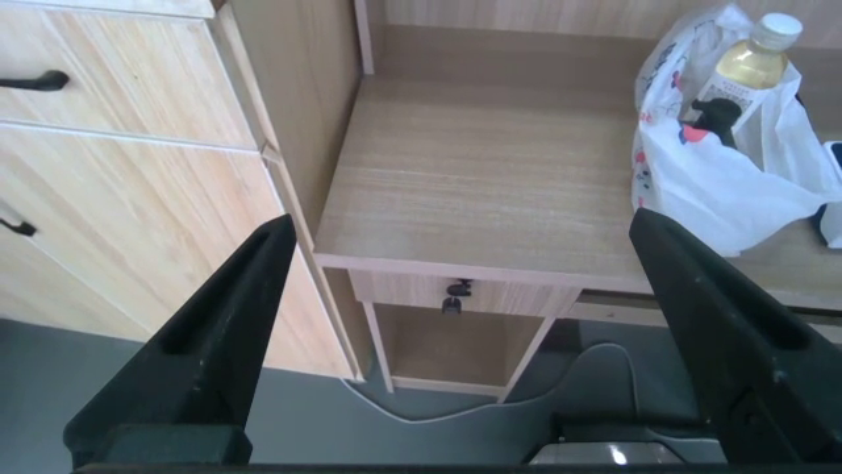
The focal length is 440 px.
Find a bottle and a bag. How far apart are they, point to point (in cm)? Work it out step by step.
Bottle: pixel (753, 65), depth ~ 46.1 cm
Bag: pixel (734, 192), depth ~ 42.5 cm
Offset in the image plane ~ 14.7 cm
Depth offset = 46.1 - 42.5 = 3.6 cm
Straight-line distance = sqrt(offset in the image plane**2 + depth offset**2) = sqrt(14.7**2 + 3.6**2) = 15.1 cm
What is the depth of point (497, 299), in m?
0.568
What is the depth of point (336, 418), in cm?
108.2
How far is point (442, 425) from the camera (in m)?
1.073
